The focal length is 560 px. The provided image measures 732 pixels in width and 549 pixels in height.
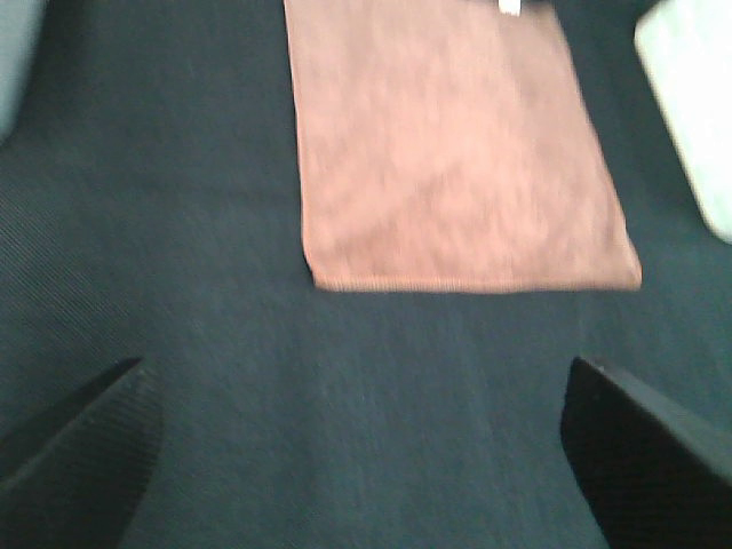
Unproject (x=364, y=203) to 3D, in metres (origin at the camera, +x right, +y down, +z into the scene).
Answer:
(0.000, -0.034, 0.415)

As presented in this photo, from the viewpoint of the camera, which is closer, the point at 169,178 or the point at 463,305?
the point at 169,178

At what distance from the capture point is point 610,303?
50.5cm

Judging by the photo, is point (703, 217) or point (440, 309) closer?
point (440, 309)

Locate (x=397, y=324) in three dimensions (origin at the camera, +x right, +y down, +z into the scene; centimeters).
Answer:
(2.3, 5.1, 38.7)

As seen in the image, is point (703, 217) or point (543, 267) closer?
point (543, 267)

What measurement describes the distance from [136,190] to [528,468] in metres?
0.317

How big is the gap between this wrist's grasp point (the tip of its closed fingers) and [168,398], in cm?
21.1

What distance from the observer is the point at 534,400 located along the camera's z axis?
420 mm

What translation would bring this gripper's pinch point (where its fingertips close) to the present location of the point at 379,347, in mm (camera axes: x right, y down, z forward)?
(10, 33, 252)

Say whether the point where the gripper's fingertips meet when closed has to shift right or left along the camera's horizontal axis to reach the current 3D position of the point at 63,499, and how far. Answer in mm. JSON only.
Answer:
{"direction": "left", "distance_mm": 44}

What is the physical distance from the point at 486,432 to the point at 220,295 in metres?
0.203

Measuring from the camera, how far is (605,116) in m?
0.624

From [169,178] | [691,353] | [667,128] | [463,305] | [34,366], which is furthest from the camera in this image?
[667,128]

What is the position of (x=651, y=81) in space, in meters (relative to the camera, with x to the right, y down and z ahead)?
(0.356, -0.208, 0.707)

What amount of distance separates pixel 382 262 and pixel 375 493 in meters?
0.150

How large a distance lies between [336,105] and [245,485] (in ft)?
0.918

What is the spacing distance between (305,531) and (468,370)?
0.156 meters

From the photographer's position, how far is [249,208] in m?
0.368

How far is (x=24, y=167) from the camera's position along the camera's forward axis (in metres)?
0.313

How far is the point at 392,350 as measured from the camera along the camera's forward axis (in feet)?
1.237

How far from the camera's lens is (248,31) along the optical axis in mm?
432

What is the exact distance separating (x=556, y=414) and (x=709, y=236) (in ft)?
1.131

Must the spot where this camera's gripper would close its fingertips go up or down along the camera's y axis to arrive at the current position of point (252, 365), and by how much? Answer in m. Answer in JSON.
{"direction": "down", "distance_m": 0.035}

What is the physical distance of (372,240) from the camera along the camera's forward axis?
40.4 cm

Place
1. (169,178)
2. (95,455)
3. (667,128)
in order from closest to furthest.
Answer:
(95,455) < (169,178) < (667,128)

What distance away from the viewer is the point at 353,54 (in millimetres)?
477
